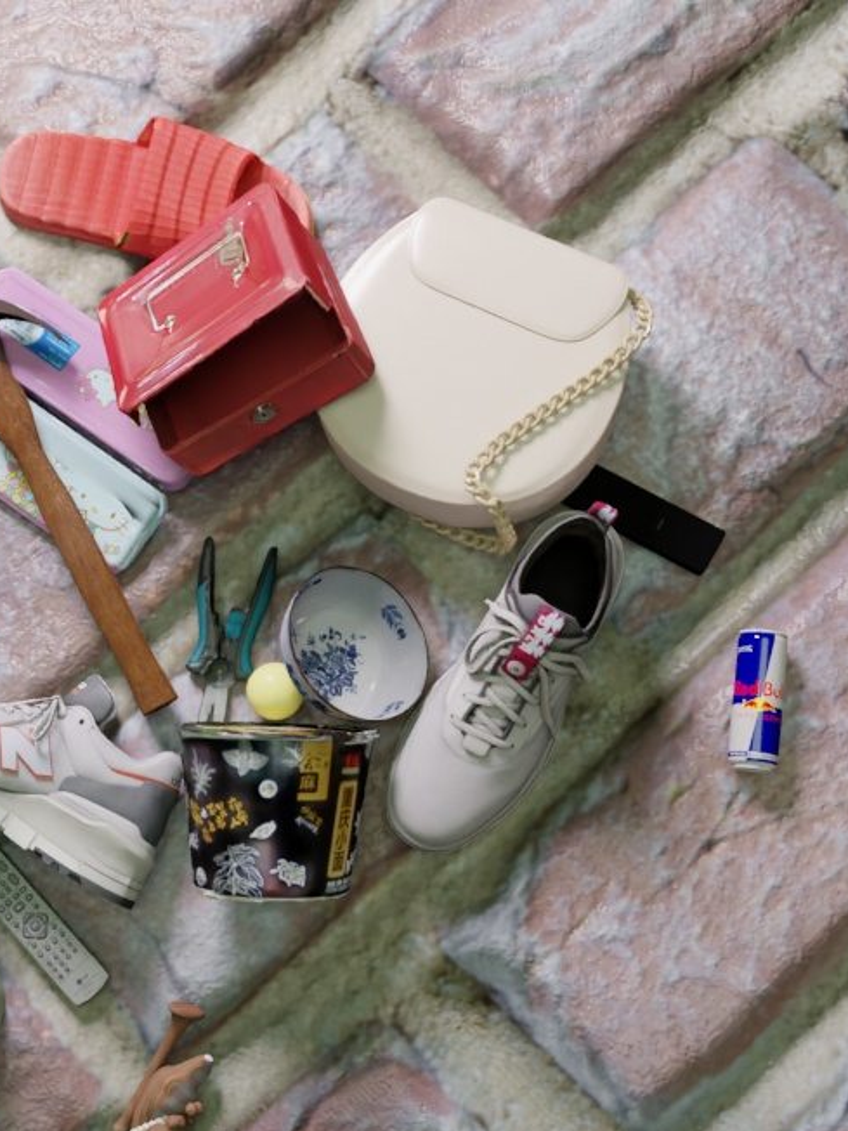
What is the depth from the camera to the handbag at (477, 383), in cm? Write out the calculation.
Edge pixels: (529, 229), (410, 514)
True size parallel to the image plane ≈ 21.3 cm
Size in pixels = √((529 - 410)² + (514 - 229)²) = 309 px
Focal length ≈ 1590 px
Distance = focal length × true size / size in pixels = 1590 × 21.3 / 309 = 109.6 cm
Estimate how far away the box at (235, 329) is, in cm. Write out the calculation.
Edge pixels: (117, 406), (338, 279)
True size parallel to the image plane ≈ 17.3 cm
Size in pixels = √((338 - 117)² + (406 - 279)²) = 255 px
Distance = focal length × true size / size in pixels = 1590 × 17.3 / 255 = 107.9 cm
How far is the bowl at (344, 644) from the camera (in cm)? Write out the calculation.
Edge pixels: (353, 567), (353, 721)
True size parallel to the image plane ≈ 10.6 cm
Size in pixels = 721 - 567 = 154 px
Distance = focal length × true size / size in pixels = 1590 × 10.6 / 154 = 109.4 cm
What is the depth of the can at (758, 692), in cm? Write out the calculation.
Edge pixels: (764, 630), (752, 770)
True size parallel to the image plane ≈ 9.6 cm
Size in pixels = √((764 - 752)² + (770 - 630)²) = 141 px
Distance = focal length × true size / size in pixels = 1590 × 9.6 / 141 = 108.3 cm
